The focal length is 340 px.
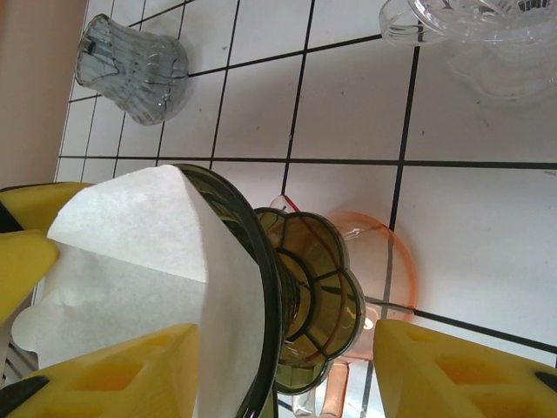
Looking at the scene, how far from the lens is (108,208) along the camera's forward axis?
0.116m

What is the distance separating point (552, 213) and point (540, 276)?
0.036 metres

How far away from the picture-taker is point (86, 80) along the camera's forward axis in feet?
1.219

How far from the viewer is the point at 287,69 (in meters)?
0.318

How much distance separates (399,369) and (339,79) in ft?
0.837

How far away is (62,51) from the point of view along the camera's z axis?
0.652 metres

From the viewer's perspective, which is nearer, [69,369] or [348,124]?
[69,369]

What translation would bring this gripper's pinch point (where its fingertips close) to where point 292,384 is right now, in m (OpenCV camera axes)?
(0.006, 0.054, 0.084)

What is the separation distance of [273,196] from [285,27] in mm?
163

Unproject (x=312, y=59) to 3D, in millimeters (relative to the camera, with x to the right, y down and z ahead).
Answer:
(31, -135, 302)

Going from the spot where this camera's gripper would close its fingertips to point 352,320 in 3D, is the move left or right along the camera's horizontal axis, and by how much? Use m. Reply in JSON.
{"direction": "right", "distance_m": 0.033}

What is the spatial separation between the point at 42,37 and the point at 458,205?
0.757m

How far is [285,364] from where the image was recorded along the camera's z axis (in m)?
0.180

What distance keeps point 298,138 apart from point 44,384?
0.869 feet

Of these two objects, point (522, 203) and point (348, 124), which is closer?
point (522, 203)

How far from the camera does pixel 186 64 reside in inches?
15.72

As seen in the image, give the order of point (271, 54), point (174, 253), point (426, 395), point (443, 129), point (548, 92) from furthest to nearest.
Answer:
point (271, 54) > point (443, 129) > point (548, 92) > point (174, 253) > point (426, 395)

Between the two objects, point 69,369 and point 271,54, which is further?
point 271,54

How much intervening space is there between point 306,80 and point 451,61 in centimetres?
11.8

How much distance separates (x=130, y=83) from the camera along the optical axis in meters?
0.360

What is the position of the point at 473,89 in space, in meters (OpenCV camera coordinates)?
(0.127, -0.081, 0.223)

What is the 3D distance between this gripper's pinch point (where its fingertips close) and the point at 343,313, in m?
0.079

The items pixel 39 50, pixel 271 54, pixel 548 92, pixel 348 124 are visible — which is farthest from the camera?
pixel 39 50

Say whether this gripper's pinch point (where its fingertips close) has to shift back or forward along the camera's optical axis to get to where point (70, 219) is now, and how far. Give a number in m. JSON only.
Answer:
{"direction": "forward", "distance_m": 0.033}

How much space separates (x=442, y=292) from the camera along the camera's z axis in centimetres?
21.9

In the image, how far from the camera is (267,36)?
1.110 ft

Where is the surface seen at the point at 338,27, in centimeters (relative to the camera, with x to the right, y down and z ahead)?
(5.2, -15.7, 29.0)
